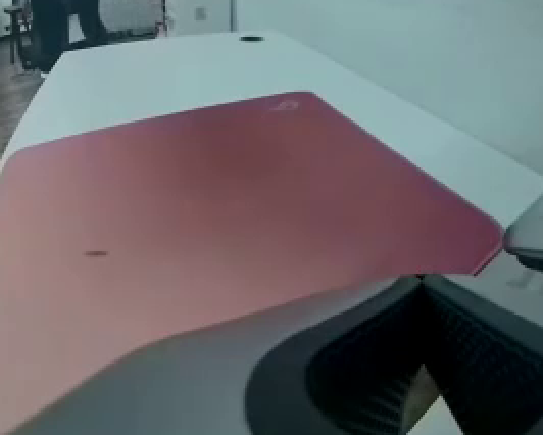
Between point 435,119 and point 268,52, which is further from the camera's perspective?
point 268,52

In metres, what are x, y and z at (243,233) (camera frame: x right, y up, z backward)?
(-0.023, -0.014, -0.281)

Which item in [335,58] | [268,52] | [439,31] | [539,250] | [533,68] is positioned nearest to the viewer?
[539,250]

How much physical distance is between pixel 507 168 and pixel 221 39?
782 millimetres

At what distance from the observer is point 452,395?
3.51 inches

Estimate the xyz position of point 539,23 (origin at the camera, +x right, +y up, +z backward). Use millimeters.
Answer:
(427, 316, -309)

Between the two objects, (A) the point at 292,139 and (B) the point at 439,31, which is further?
(B) the point at 439,31

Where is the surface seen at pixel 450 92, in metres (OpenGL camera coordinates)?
(0.370, 0.262, -0.548)

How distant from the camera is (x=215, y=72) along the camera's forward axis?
59.6 centimetres

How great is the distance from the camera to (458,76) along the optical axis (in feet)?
1.674

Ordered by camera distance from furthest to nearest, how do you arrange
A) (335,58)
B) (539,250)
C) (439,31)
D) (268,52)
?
(335,58) > (268,52) > (439,31) > (539,250)

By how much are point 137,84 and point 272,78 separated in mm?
247

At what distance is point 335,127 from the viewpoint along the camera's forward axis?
405mm

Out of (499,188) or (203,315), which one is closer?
(203,315)

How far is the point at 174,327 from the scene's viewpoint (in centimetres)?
22.6

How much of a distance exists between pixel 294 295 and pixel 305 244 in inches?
1.88

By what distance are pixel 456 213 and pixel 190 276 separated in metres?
0.236

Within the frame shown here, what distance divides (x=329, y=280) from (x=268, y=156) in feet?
0.584

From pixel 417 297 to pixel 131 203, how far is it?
0.287m

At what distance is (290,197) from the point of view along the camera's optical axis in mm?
309

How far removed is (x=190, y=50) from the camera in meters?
0.720

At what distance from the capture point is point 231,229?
286mm

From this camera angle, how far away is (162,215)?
0.999 ft
